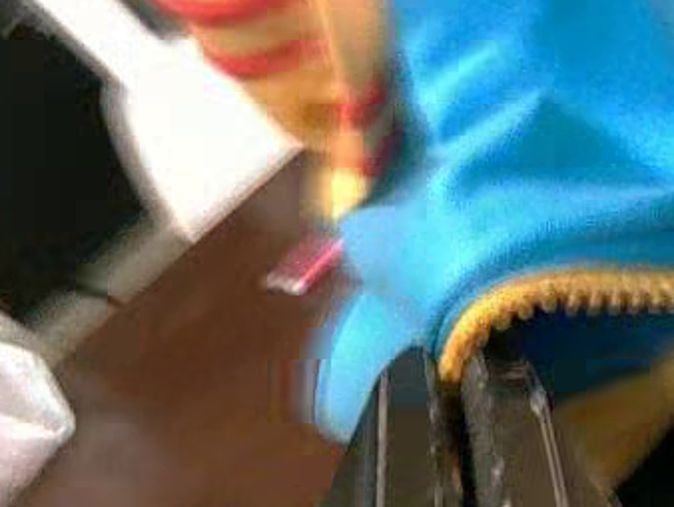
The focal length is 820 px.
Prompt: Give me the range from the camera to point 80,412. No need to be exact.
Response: 64 centimeters

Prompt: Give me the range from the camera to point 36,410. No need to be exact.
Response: 64 centimeters

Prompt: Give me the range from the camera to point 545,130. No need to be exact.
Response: 11 centimeters

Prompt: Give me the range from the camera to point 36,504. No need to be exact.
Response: 59 centimeters

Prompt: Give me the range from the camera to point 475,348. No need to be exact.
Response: 9 centimeters

